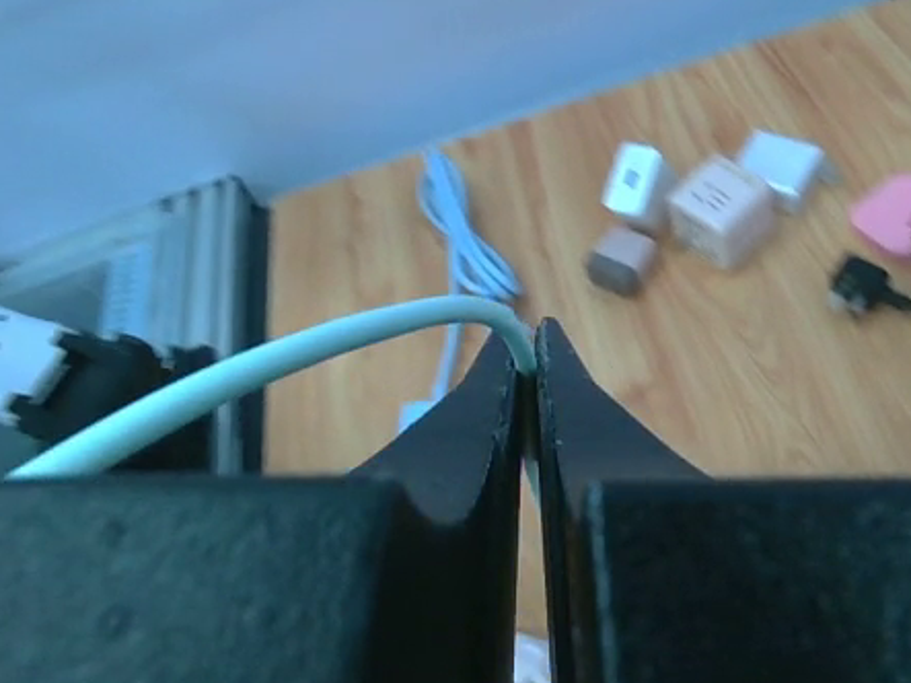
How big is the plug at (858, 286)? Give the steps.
True size ≈ 3.7 cm
Edge pixels: (850, 312), (867, 261)
Apparent size = sqrt((867 - 850)^2 + (312 - 261)^2) = 54 px
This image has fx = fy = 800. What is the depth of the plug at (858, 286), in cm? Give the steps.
Depth = focal length * true size / apparent size = 800 * 3.7 / 54 = 54.8 cm
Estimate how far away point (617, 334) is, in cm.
60.1
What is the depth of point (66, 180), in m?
0.783
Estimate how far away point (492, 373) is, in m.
0.114
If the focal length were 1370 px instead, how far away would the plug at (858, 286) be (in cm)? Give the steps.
Depth = focal length * true size / apparent size = 1370 * 3.7 / 54 = 93.9 cm
